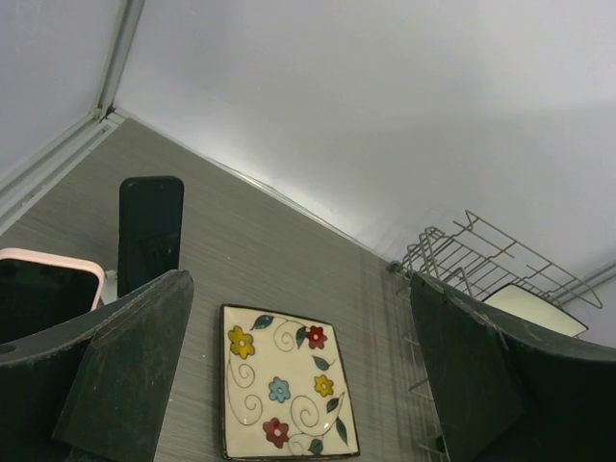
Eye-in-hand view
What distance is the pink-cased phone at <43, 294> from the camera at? 28.4 cm
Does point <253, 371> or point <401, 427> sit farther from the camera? Point <401, 427>
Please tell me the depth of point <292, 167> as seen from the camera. 84.1 cm
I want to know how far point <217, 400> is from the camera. 48.4 cm
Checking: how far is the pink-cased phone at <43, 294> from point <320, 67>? 59.0 cm
